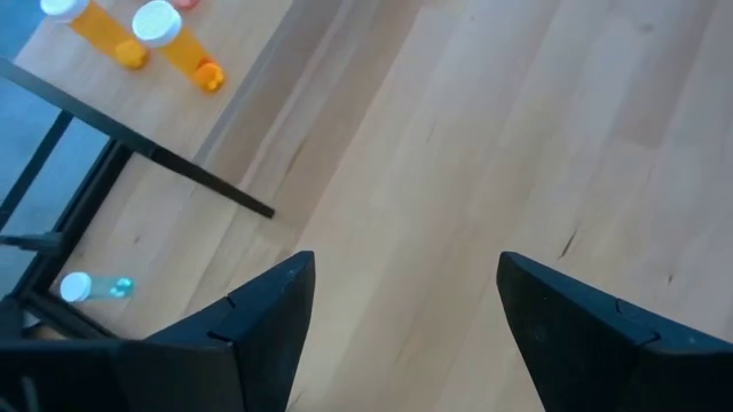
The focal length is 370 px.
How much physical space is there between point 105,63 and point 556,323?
0.354 meters

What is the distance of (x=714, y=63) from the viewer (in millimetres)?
368

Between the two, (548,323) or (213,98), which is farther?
(213,98)

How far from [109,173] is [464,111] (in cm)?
40.2

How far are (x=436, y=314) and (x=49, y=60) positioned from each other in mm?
395

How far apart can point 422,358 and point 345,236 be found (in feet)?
0.458

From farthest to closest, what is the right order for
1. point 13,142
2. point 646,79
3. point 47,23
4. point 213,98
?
point 13,142, point 646,79, point 47,23, point 213,98

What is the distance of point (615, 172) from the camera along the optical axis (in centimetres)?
35.8

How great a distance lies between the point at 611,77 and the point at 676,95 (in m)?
0.063

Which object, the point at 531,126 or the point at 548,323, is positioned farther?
the point at 531,126

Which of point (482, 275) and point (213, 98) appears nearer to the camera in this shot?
point (213, 98)

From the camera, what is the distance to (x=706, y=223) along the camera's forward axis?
33.6 cm

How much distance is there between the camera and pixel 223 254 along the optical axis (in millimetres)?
398

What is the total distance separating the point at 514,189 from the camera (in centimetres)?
36.8

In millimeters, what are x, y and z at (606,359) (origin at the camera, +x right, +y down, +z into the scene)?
(41, 26, 63)

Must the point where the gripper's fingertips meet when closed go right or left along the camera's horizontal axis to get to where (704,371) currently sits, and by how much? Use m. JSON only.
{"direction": "right", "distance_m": 0.032}

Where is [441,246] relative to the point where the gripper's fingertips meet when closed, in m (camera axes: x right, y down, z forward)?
(0.061, 0.017, 0.257)

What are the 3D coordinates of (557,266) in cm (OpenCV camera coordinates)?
(17.6, 5.3, 34.7)

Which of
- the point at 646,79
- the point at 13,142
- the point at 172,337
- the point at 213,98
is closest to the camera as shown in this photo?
the point at 172,337

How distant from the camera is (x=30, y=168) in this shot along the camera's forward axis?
0.430m

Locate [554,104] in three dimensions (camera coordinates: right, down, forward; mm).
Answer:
(192, -109, 381)

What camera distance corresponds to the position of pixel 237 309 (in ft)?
0.232

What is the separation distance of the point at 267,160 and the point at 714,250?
0.443m

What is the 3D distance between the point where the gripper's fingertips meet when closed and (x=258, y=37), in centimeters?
24.1

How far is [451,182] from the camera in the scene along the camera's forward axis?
379 mm

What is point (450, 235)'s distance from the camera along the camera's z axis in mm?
368

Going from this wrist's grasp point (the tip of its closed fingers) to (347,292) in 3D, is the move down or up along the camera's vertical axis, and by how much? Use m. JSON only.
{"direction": "down", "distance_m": 0.063}
